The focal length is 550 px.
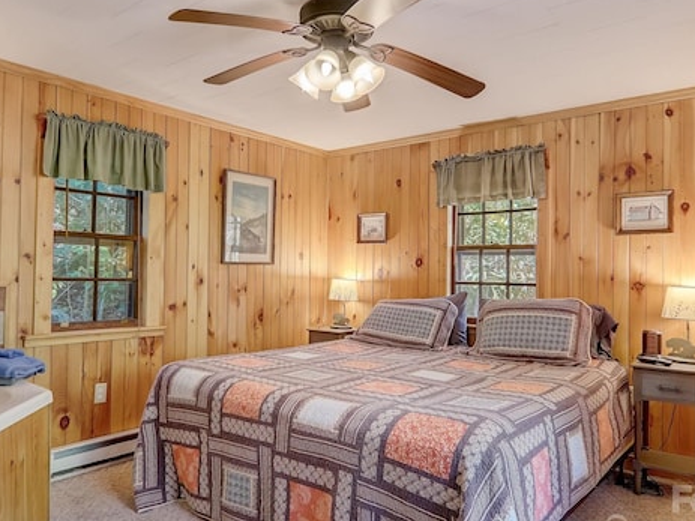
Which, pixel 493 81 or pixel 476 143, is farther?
pixel 476 143

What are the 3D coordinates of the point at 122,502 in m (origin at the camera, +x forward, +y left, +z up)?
(2.72, 1.12, -1.20)

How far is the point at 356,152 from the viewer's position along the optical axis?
4.80 metres

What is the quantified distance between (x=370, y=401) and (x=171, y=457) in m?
1.13

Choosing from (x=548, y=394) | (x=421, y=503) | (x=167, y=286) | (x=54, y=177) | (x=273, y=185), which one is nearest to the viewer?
(x=421, y=503)

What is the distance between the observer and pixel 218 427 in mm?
2416

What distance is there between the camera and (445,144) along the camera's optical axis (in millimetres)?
4266

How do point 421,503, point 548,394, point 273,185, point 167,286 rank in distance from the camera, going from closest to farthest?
point 421,503 < point 548,394 < point 167,286 < point 273,185

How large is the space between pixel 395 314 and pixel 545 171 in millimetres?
1415

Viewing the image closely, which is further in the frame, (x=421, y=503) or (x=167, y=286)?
(x=167, y=286)

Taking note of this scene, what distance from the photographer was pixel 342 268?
488 cm

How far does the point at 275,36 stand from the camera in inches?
99.8

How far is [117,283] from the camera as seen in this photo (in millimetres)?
3569

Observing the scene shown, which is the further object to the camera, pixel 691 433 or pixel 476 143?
pixel 476 143

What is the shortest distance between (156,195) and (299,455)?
2.20m

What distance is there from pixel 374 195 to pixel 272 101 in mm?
1432

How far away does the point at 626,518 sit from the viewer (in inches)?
102

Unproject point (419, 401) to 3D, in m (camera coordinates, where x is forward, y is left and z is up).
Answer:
(2.14, -0.28, -0.55)

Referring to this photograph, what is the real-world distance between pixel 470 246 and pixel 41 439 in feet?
9.90

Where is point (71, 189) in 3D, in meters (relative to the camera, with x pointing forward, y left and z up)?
(3.32, 1.68, 0.43)

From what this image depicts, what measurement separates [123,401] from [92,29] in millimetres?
2186

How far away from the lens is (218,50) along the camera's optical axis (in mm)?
2721

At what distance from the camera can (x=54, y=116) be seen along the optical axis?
309 cm
